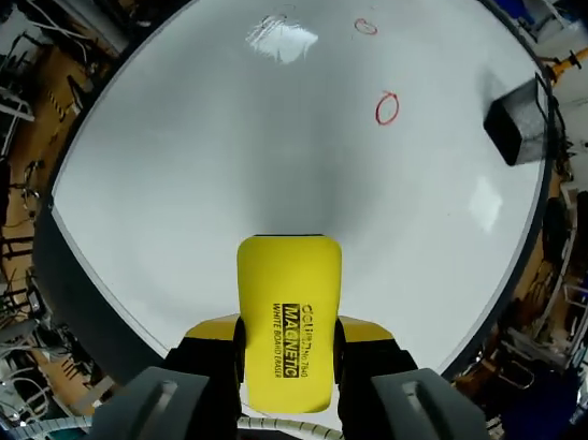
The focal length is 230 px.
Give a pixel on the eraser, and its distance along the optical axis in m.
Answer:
[288, 317], 0.097 m

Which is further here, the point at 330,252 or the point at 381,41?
the point at 381,41

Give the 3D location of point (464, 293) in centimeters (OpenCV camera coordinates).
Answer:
(19.8, 8.4, 19.7)

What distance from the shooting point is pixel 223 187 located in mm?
193

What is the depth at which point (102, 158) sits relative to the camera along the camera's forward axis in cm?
19.2

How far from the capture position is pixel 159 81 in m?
0.190

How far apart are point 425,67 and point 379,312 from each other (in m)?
0.281

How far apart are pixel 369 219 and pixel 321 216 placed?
0.141 feet

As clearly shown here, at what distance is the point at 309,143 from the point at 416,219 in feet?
0.405

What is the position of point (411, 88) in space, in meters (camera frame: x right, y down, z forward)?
(0.127, -0.141, 0.190)

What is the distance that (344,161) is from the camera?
7.58 inches

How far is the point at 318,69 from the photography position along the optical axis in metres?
0.190

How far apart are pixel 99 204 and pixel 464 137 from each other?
0.430 m

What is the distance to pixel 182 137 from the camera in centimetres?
19.2

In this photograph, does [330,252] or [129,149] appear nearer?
[330,252]

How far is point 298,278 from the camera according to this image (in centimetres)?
10.0

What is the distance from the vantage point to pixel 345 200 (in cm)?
19.4
